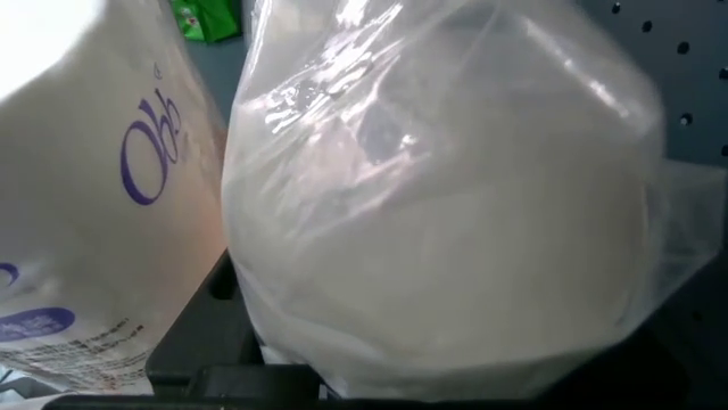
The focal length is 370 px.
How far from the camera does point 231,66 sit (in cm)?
37.4

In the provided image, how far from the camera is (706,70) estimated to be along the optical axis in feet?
0.645

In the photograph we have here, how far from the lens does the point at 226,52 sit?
0.392m

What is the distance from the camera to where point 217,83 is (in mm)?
354

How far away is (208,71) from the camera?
369mm

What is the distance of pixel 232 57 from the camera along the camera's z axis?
385 mm

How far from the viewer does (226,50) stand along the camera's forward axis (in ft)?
1.293

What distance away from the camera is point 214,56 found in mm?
387
